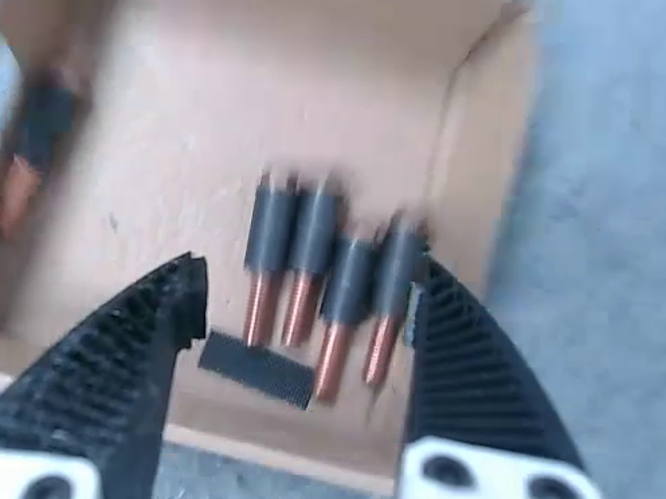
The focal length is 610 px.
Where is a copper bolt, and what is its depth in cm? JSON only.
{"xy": [337, 336], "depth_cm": 24.7}
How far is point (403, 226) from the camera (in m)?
0.247
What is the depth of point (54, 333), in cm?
25.3
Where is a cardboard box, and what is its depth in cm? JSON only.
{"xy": [274, 35], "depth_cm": 27.0}
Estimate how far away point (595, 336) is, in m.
0.258
